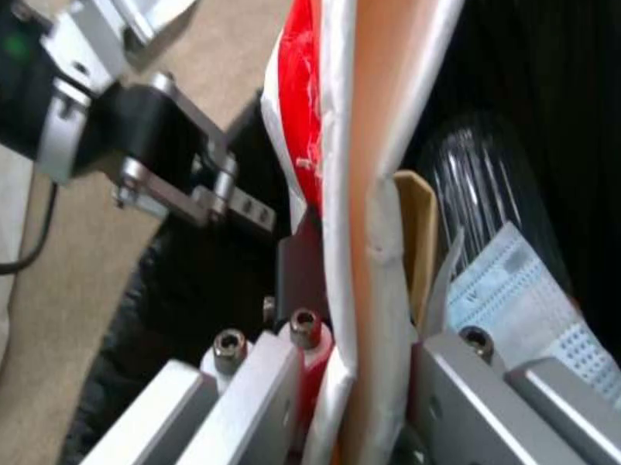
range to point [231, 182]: 198 mm
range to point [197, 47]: 1380 mm
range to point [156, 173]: 165 mm
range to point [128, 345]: 178 mm
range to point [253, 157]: 216 mm
